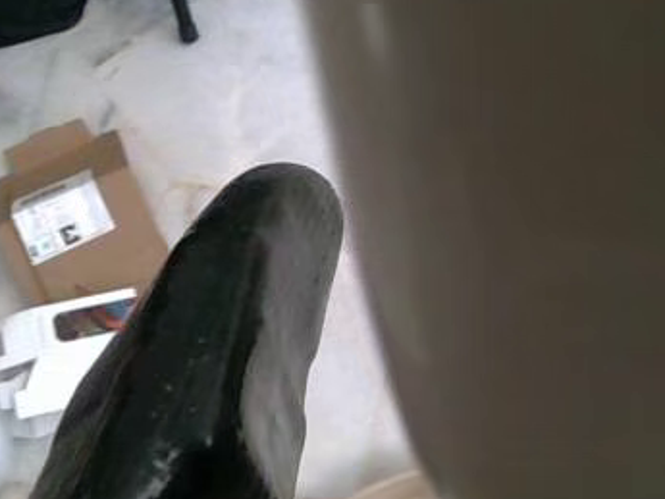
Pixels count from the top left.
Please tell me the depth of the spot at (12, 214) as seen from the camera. Around 34in.
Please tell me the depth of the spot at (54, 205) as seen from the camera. Around 34in.
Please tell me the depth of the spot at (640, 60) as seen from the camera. Around 3in.
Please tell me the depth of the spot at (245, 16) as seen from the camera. Around 40in.
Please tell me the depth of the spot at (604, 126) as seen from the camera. Around 3in.
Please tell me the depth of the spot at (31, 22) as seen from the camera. Around 40in.
